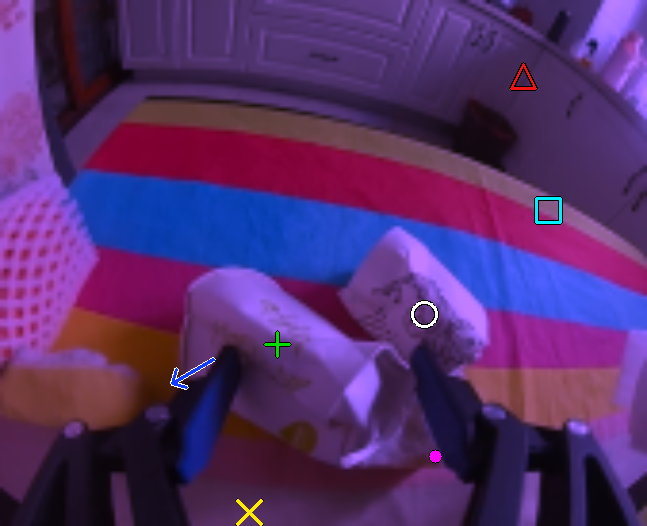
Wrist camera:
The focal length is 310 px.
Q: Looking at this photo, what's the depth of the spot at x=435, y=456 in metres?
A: ~0.111 meters
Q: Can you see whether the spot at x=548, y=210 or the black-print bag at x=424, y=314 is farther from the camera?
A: the spot at x=548, y=210
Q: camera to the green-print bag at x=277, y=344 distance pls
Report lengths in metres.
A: ~0.098 meters
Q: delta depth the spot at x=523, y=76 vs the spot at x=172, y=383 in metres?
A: ~0.966 meters
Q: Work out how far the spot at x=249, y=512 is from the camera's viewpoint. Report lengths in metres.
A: ~0.107 meters
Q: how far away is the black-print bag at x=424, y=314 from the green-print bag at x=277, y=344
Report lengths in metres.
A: ~0.062 meters
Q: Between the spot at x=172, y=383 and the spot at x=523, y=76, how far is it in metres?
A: ~1.732 meters
